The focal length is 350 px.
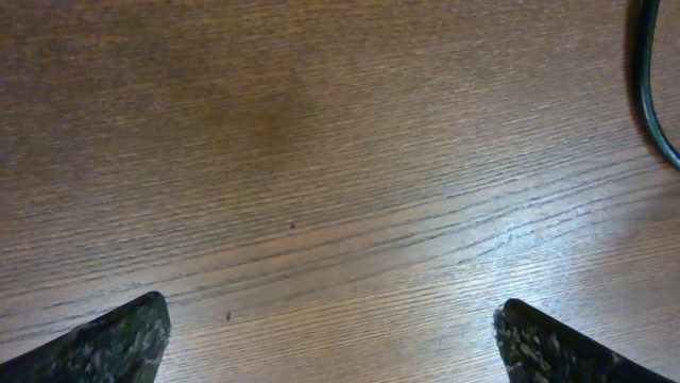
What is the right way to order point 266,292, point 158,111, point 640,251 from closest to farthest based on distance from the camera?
point 158,111, point 266,292, point 640,251

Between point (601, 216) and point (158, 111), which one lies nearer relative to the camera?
point (158, 111)

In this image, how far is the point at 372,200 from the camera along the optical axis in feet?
0.494

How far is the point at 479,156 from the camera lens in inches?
6.06

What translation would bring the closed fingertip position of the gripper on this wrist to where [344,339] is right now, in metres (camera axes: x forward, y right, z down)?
(0.069, 0.003, 0.037)

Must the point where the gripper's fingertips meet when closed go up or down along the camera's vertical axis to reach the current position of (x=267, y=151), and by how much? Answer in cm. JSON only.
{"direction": "up", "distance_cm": 5.0}

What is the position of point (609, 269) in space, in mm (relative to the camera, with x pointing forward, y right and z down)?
(180, 141, 41)

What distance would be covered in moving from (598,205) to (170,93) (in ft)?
0.660

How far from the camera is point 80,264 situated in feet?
0.453

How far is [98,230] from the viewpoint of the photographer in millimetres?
136

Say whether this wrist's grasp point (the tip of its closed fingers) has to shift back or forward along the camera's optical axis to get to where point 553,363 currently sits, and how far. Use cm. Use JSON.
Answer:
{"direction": "back", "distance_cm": 2.1}

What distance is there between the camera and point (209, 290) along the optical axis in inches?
5.86

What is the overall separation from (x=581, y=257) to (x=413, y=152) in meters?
0.108

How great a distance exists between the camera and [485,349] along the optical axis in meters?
0.179

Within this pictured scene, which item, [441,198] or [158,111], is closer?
[158,111]

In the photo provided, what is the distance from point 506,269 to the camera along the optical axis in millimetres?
170

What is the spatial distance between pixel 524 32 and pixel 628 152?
81 millimetres

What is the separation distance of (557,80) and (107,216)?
198 mm

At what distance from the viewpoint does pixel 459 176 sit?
15.4 centimetres

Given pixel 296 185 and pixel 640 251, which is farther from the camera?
pixel 640 251

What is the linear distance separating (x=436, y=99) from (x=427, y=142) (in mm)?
18

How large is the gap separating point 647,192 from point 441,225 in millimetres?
110

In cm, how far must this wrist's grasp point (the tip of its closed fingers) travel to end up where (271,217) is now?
6.2

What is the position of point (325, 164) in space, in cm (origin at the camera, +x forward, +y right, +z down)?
(14.4, -0.6, -1.2)

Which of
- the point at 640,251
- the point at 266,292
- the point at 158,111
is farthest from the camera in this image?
the point at 640,251

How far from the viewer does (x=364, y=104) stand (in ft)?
0.462

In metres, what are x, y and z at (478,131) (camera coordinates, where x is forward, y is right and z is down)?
(0.151, 0.060, -0.027)
